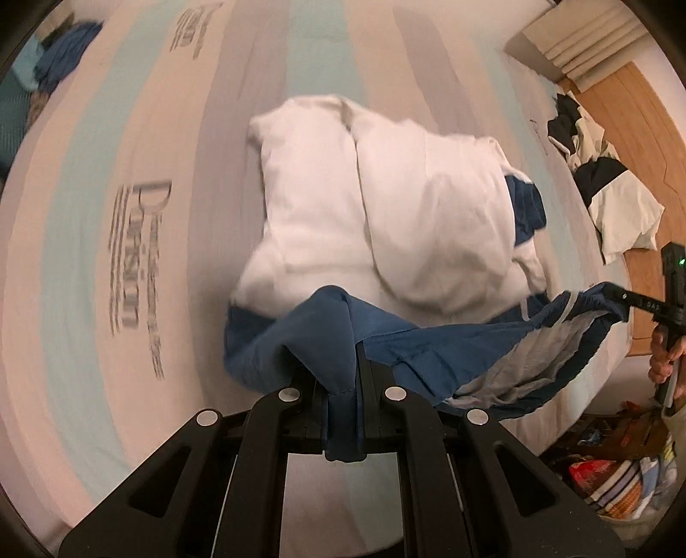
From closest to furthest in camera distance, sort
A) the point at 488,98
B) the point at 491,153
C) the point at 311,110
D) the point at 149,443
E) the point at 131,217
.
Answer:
the point at 149,443 → the point at 131,217 → the point at 311,110 → the point at 491,153 → the point at 488,98

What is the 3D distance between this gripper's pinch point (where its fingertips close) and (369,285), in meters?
0.181

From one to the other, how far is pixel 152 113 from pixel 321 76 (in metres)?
0.299

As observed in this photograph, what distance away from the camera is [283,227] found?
0.277 meters

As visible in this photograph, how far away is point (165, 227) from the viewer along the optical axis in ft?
0.870

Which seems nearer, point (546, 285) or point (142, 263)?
point (142, 263)

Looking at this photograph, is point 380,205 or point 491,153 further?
point 491,153

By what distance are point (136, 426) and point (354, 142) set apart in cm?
47.5

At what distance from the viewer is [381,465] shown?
27.7 centimetres

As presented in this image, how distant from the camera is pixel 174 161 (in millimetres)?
279

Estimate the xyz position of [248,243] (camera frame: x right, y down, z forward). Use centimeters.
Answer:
(-10.5, -4.6, 28.9)

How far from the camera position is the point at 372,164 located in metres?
0.335

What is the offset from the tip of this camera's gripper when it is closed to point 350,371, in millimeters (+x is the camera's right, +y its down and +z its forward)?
(4, -4, -40)

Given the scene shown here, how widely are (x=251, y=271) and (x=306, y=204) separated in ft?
0.328

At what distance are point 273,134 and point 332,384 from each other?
304 millimetres

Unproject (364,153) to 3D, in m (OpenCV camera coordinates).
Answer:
(0.033, -0.181, 0.336)

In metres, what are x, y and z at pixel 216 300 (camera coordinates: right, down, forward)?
(-0.136, 0.019, 0.268)

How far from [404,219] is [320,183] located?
0.116m

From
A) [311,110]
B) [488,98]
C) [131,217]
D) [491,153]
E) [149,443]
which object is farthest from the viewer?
[488,98]

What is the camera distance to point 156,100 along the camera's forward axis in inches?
10.99

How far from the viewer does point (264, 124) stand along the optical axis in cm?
29.6

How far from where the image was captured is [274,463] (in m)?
0.052

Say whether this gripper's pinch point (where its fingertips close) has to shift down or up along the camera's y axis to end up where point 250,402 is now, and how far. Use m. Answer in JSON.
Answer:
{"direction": "down", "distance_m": 0.096}

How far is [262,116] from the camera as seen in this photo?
308mm

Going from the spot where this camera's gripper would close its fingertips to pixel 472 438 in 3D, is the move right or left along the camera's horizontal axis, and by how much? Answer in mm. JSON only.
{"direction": "right", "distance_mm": 37}

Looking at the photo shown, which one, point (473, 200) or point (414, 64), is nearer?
point (473, 200)

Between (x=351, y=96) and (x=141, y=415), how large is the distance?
558mm
